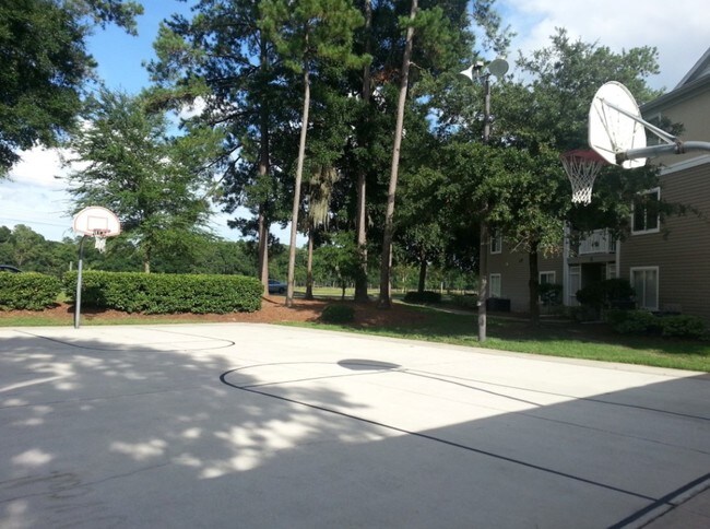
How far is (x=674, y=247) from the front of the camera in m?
19.8

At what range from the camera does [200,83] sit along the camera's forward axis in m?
28.4

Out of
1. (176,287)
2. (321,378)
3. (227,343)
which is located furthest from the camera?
(176,287)

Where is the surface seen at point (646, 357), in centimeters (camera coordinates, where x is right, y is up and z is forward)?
(678, -217, 1264)

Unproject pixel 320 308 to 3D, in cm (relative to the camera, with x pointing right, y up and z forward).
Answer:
(-161, -207, 2545)

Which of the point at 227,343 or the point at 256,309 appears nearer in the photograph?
the point at 227,343

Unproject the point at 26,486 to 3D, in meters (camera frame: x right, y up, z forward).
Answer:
(-2.41, -1.63, 3.99)

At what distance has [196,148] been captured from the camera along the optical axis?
2622 centimetres

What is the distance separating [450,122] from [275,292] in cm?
3643

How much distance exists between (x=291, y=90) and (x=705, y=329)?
2075 centimetres

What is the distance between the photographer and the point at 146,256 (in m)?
23.9

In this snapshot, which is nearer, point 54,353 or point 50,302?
point 54,353

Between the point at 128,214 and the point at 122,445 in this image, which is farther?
the point at 128,214

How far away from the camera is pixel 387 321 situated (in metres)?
22.4

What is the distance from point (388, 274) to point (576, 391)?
52.8 ft

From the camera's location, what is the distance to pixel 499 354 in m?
12.9

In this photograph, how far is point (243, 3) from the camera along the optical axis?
1128 inches

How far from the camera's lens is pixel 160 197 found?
22969 mm

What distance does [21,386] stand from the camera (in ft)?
24.6

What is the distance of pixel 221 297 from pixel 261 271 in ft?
22.0

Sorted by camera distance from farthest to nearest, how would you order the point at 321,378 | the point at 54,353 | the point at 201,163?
the point at 201,163
the point at 54,353
the point at 321,378

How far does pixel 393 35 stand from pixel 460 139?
1290 centimetres

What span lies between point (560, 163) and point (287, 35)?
1575cm
